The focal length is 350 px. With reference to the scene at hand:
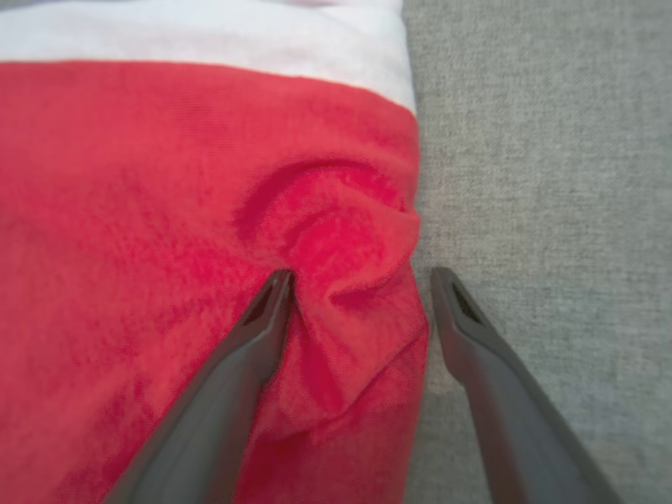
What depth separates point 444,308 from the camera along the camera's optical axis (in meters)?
0.085

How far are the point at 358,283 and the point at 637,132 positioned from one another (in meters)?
0.084

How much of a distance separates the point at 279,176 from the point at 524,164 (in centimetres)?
6.7

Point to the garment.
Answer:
[111,211]

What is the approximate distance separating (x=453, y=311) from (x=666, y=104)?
81 millimetres

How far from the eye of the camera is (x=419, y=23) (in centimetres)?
10.4

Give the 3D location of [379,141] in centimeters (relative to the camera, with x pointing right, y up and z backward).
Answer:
(1.2, 3.0, -9.3)

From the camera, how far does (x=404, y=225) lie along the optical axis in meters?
0.088

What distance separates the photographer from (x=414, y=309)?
0.090 meters

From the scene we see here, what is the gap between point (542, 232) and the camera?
0.088 meters

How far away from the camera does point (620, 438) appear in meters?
0.079

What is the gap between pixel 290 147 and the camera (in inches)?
3.74

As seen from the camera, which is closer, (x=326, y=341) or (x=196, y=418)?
(x=196, y=418)

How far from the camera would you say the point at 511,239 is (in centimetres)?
9.0

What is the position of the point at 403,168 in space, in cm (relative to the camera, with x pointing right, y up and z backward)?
(1.8, 2.2, -9.1)

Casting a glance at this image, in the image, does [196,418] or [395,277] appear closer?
[196,418]

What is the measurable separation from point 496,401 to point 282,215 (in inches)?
2.71

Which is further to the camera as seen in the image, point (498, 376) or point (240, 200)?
point (240, 200)
